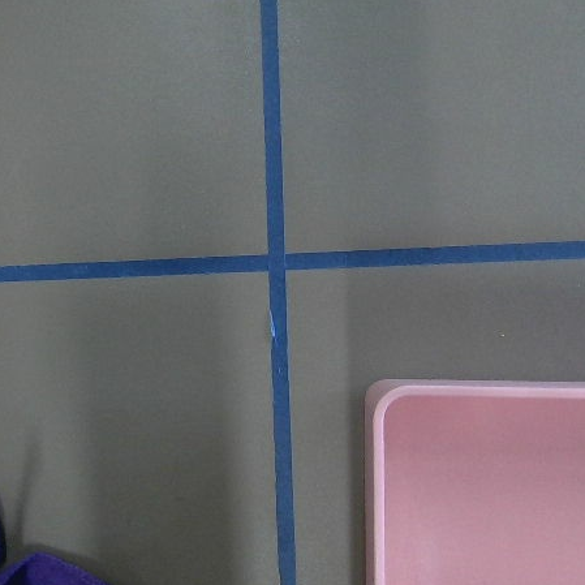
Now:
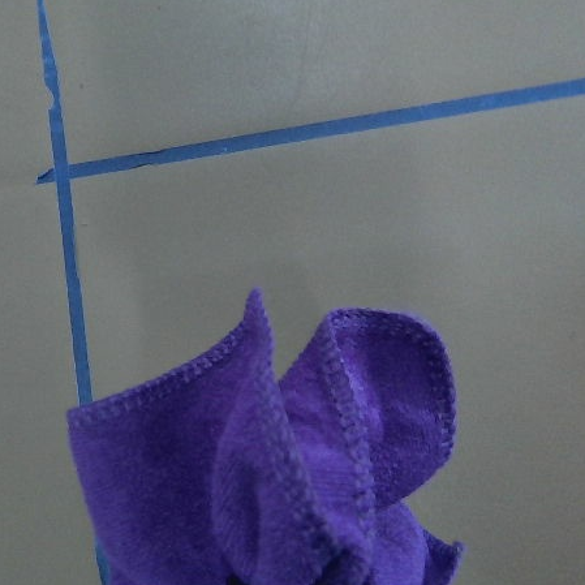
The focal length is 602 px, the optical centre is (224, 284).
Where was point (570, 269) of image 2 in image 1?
[136, 450]
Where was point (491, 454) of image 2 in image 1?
out of view
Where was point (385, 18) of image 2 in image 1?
out of view
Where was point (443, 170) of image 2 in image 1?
[30, 334]
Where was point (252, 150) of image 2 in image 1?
out of view
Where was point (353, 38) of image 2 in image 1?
out of view
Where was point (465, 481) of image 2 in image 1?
out of view
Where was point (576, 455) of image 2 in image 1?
out of view
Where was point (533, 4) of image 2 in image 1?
[136, 175]
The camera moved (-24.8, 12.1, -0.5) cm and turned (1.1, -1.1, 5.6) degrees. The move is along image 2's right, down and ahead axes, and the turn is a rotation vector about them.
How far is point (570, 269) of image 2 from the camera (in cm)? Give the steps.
Same point in image 1: (136, 450)
Lens distortion: small
Corrected for the turn = (136, 450) rotated by (-1.1, 1.1, -5.6) degrees = (165, 469)
Shift in x = 165 − 570 = -405 px
Pixels from centre = 165 − 224 = -59 px
Depth = (focal length × move right − pixels from centre × move ahead) / shift = (602 × (-24.8) − (-59) × (-0.5)) / (-405) = (-14929.6 − 29.5) / (-405) = -14959.1 / (-405) = 36.9 cm
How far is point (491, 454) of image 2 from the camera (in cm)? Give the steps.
Same point in image 1: out of view, so can't triangulate
Estimated depth ≈ 36.9 cm
